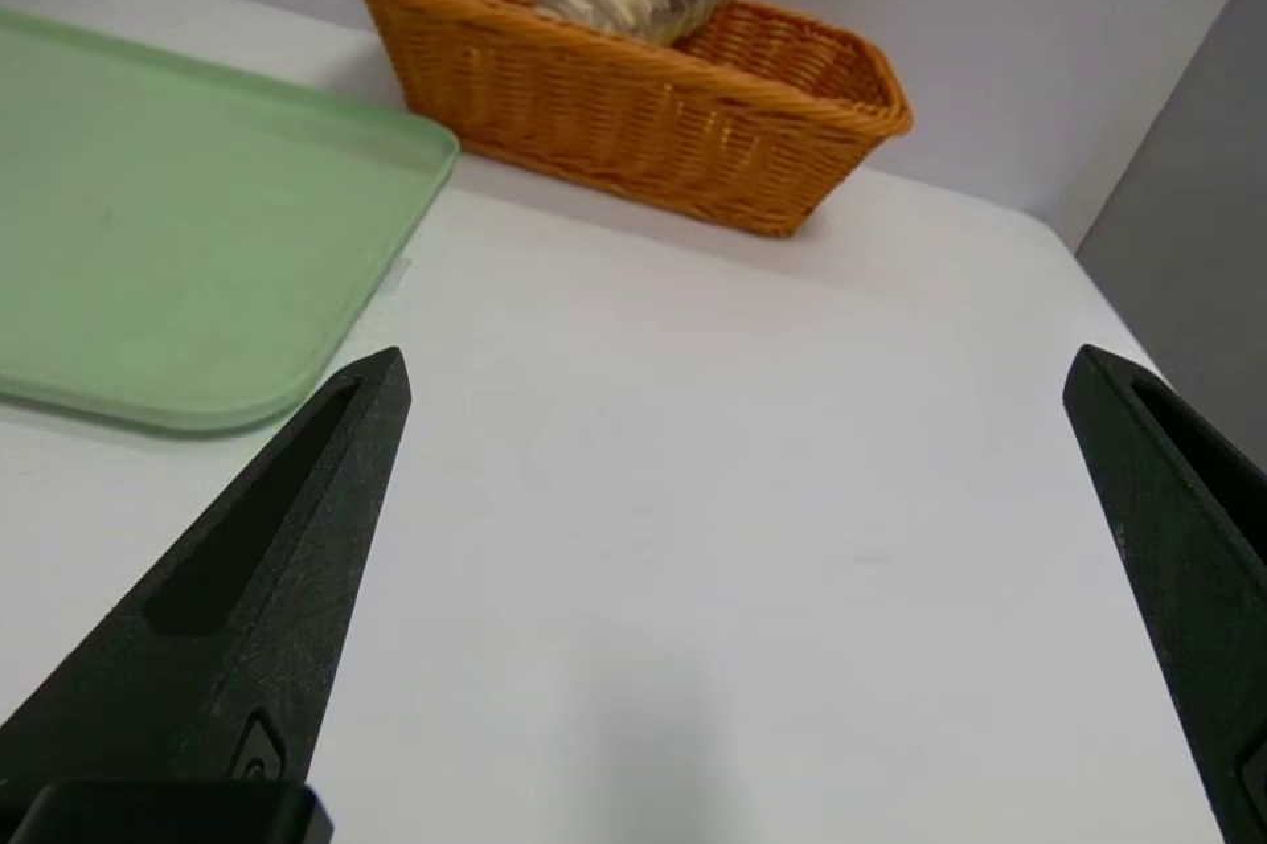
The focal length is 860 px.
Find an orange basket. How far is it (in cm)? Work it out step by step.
Position in the image: (714, 126)
Edge pixels: (367, 3), (869, 151)
Apparent size = √((869 − 367)² + (151 − 3)²) = 523 px
Actual size ≈ 25.4 cm
Depth = focal length × actual size ÷ apparent size = 860 × 25.4 ÷ 523 = 41.8 cm
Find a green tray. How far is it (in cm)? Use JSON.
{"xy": [115, 216], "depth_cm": 33.7}
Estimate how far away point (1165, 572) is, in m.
0.09
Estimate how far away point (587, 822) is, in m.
0.20
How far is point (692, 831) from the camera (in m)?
0.20
